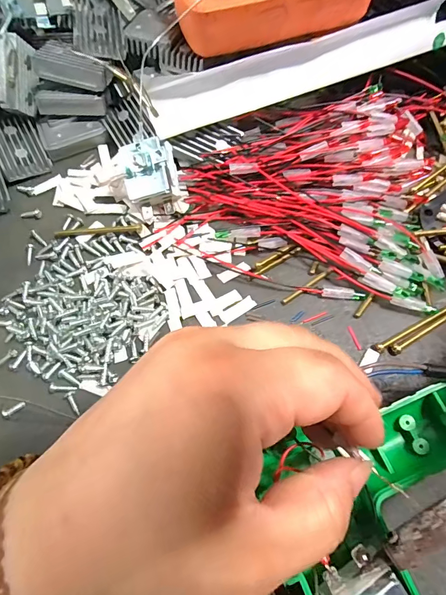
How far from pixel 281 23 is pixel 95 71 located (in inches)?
4.93

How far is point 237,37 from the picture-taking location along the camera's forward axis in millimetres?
238

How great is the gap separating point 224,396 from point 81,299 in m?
0.155

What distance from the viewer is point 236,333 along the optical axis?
0.121 m

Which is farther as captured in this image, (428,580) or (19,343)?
(19,343)

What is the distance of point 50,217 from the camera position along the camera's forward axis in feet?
0.816

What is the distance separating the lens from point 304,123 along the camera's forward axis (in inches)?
10.15

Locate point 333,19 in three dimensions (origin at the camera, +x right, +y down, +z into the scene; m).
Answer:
(0.075, -0.188, 0.249)

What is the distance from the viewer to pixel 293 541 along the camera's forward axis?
0.336 ft

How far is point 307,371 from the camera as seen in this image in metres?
0.107

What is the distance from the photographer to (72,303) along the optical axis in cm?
22.0

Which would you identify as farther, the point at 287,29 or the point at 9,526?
the point at 287,29

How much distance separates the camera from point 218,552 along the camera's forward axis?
0.093 m

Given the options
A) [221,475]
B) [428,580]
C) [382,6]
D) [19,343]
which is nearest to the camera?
[221,475]

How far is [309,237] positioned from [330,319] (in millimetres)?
53

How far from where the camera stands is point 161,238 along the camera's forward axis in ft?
0.783

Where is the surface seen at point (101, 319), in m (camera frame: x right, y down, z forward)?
(-0.071, 0.013, 0.214)

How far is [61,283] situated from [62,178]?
8.0 cm

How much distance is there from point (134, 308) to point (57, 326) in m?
0.045

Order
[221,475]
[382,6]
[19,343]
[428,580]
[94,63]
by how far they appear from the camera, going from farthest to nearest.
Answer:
1. [382,6]
2. [94,63]
3. [19,343]
4. [428,580]
5. [221,475]

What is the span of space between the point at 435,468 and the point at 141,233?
208 millimetres

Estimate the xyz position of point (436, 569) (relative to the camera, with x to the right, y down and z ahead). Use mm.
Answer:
(102, 129, 175)

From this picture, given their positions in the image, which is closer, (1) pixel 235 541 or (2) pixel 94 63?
(1) pixel 235 541
